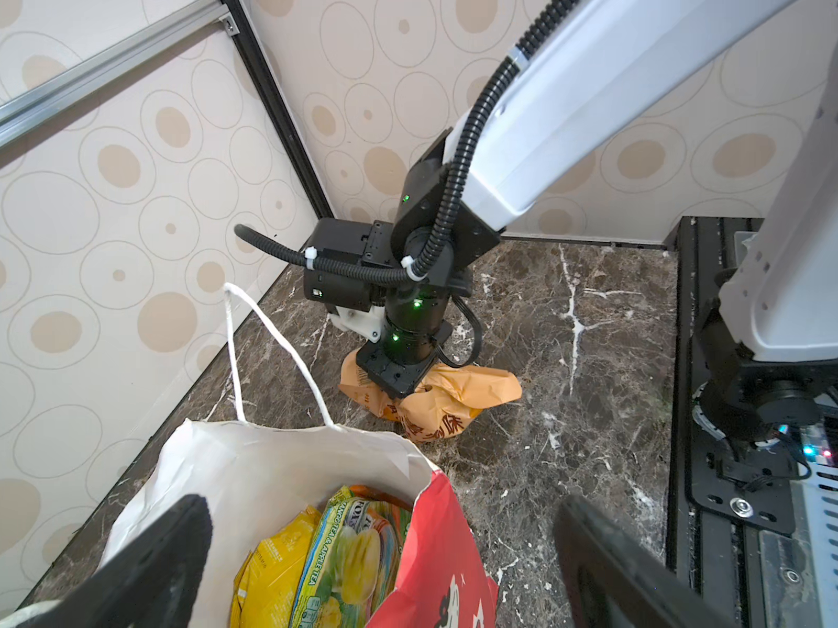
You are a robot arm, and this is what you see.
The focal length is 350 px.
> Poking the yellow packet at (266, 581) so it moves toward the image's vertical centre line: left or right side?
Left
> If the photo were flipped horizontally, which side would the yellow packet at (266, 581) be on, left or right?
Right
